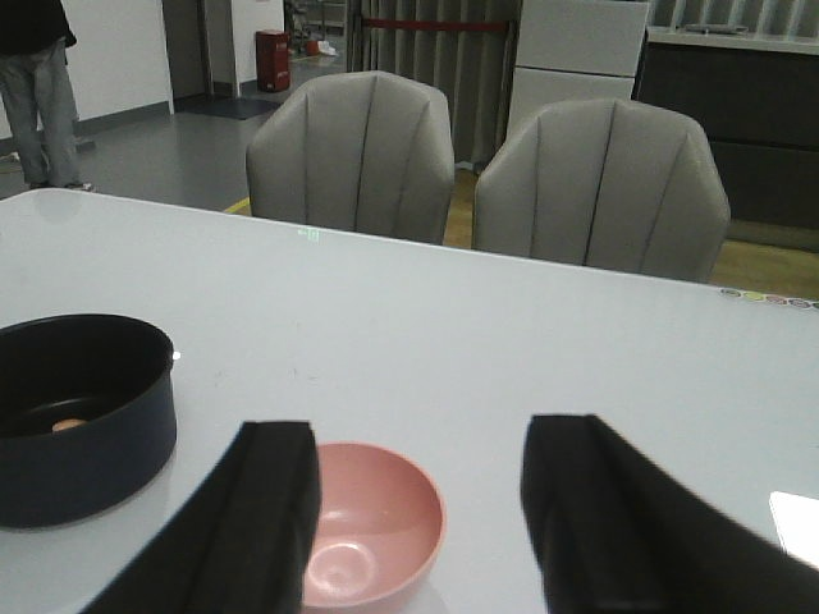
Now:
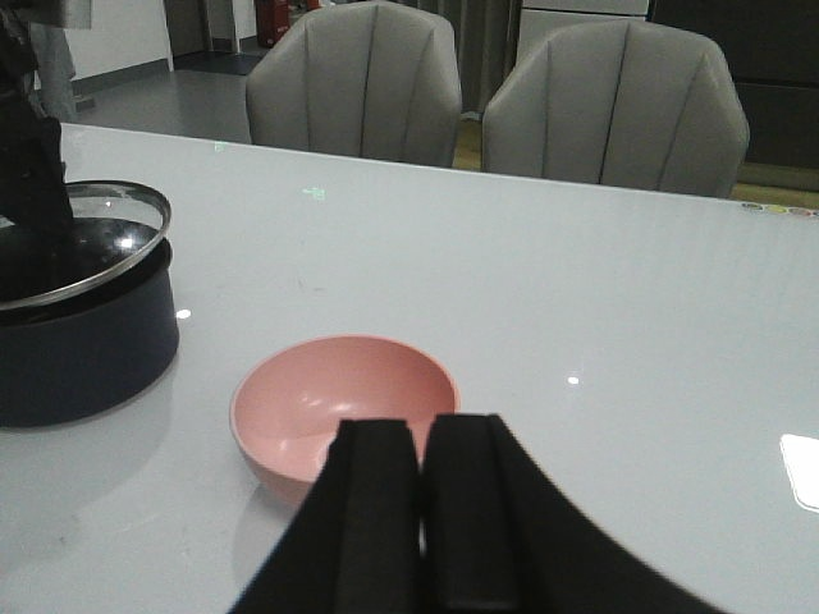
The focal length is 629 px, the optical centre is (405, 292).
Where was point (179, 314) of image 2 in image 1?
[178, 407]
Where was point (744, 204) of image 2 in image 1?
[722, 290]
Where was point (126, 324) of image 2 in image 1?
[127, 429]
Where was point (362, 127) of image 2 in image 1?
[358, 195]
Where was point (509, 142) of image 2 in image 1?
[500, 213]
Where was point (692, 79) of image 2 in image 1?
[675, 159]
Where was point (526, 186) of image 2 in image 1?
[515, 266]
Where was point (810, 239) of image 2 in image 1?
[785, 331]
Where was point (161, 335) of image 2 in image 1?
[160, 434]
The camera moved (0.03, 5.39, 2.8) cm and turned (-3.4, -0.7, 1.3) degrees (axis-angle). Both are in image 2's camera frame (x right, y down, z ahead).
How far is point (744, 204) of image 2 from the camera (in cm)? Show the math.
In image 1: (722, 290)
Lens distortion: small
Corrected for the turn = (722, 290) rotated by (3.4, 0.7, -1.3) degrees = (732, 245)
Shift in y = 245 − 204 = 41 px
Pixels from centre = 245 − 292 = -47 px
Depth = (focal length × move down − pixels from centre × move ahead) ÷ shift = (629 × 5.39 − (-47) × 2.8) ÷ 41 = (3390.31 − (-131.6)) ÷ 41 = 3521.91 ÷ 41 = 85.9 cm
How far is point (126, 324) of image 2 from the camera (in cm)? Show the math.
In image 1: (127, 429)
Lens distortion: small
Corrected for the turn = (127, 429) rotated by (3.4, 0.7, -1.3) degrees = (142, 396)
Shift in y = 396 − 324 = 72 px
Pixels from centre = 396 − 292 = 104 px
Depth = (focal length × move down − pixels from centre × move ahead) ÷ shift = (629 × 5.39 − 104 × 2.8) ÷ 72 = (3390.31 − 291.2) ÷ 72 = 3099.11 ÷ 72 = 43.0 cm
